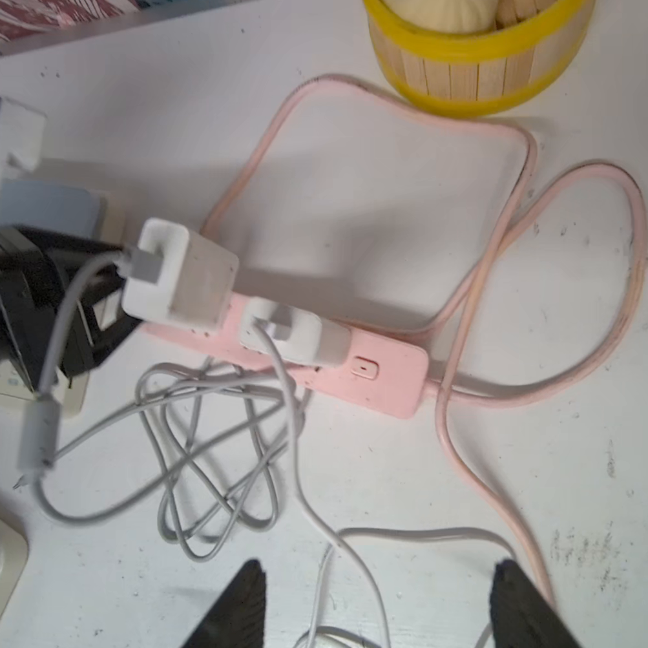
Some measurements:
Would moving the gripper rightward in the image take it from the white charger block @ column 187, row 299 toward the pink power strip?
Answer:
yes
Which horizontal direction in the image must a gripper holding the pink power strip go to deliver it to the white charger block @ column 187, row 299, left or right?
Answer:
left
